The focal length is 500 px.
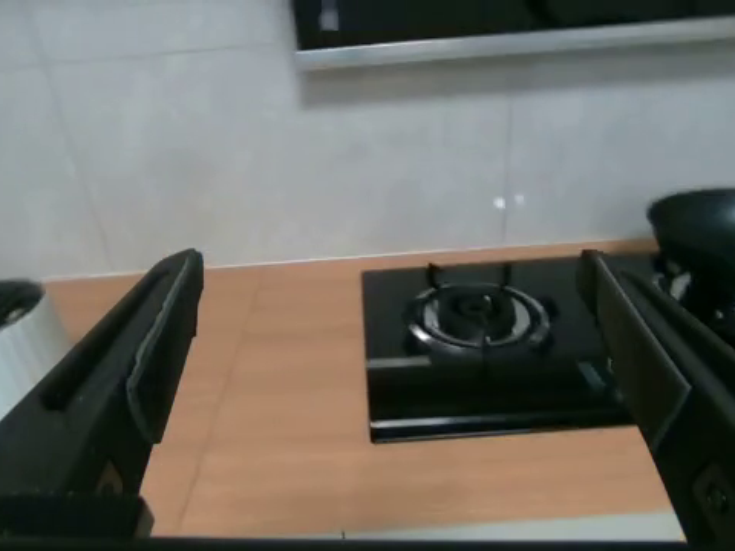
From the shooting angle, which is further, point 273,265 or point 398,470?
point 273,265

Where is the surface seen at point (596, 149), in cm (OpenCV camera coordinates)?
(41.9, -23.2, 92.6)

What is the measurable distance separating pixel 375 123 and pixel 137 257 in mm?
541

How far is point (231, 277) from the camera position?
957 millimetres

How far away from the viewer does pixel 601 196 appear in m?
0.97

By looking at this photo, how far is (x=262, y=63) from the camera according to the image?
82.9 centimetres

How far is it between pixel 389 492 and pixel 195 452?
22.6 centimetres

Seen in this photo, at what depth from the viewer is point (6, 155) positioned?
884 mm

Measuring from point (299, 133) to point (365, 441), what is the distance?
1.823 ft

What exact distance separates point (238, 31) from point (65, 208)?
1.554 feet

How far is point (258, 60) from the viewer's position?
826 millimetres

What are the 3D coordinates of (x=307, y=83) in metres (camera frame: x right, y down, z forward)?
(-0.104, -0.326, 0.845)

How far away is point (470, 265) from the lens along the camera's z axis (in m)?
0.92

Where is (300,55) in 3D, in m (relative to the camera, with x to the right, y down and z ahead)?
(-0.101, -0.328, 0.742)

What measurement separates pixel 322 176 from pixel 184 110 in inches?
10.40

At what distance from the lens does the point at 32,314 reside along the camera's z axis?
1.619 ft

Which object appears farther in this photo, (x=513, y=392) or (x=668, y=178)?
(x=668, y=178)

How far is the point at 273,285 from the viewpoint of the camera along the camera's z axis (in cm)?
92.2

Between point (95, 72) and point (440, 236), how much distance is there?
677 millimetres

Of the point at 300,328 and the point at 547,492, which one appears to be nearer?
the point at 547,492

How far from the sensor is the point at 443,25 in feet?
2.45
